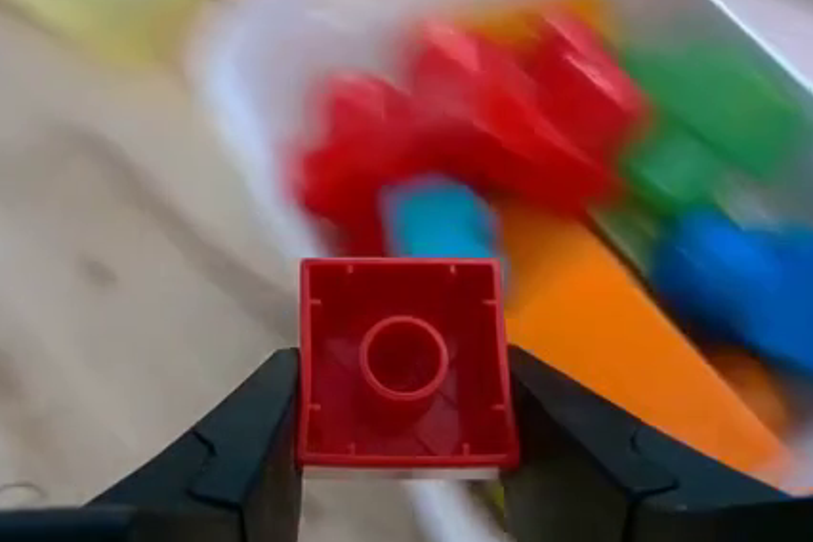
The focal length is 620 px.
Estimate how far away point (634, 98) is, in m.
0.167
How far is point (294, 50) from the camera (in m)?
0.294
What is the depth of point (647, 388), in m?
0.143
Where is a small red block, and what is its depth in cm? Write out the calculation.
Pixel: (405, 367)
Edges: (301, 366), (509, 369)
Size in the image = sqrt((509 - 301)^2 + (369 - 366)^2) = 208 px
Real size: about 3.1 cm
Depth = focal length * real size / size in the image = 620 * 3.1 / 208 = 9.2 cm
